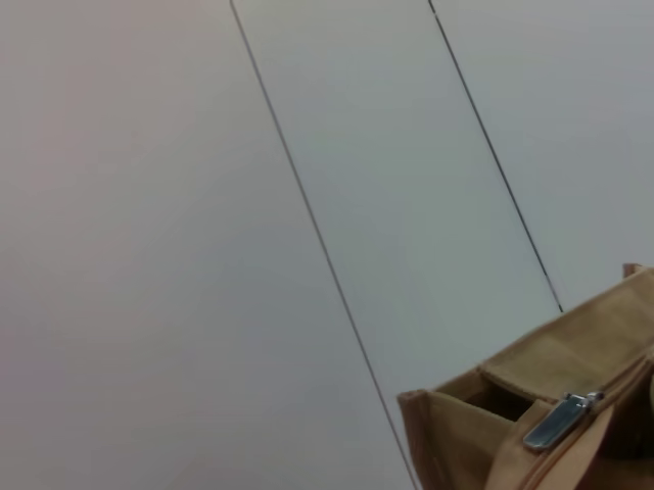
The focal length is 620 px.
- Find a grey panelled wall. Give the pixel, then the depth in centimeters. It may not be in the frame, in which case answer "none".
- column 308, row 152, 63.3 cm
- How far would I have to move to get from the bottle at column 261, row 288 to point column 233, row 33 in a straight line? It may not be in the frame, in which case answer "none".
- none
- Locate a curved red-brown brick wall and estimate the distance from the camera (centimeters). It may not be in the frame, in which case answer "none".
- none
